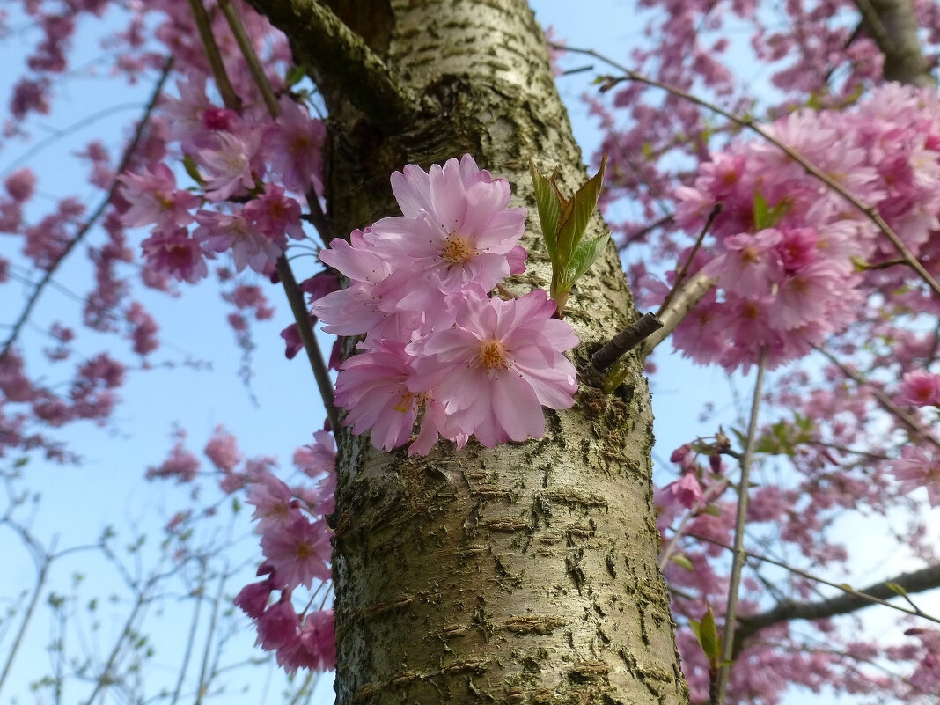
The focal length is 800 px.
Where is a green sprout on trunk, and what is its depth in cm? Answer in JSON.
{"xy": [567, 230], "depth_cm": 17.8}
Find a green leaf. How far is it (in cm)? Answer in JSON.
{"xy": [578, 216], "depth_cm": 17.7}
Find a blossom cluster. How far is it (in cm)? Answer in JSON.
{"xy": [445, 319], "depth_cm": 17.1}
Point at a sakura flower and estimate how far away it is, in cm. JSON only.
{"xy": [499, 367], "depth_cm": 17.7}
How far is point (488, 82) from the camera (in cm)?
26.7
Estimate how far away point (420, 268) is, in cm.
17.7
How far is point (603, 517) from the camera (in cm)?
18.3
